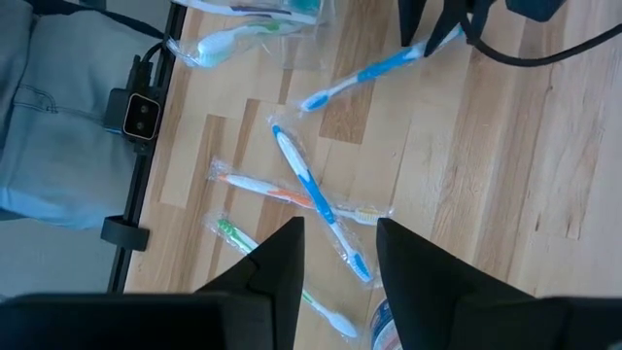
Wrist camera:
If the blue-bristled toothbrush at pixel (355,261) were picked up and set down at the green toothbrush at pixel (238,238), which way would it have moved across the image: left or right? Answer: left
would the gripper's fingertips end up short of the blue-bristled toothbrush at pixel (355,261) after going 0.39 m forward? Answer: no
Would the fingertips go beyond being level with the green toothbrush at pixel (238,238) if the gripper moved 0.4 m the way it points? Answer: yes
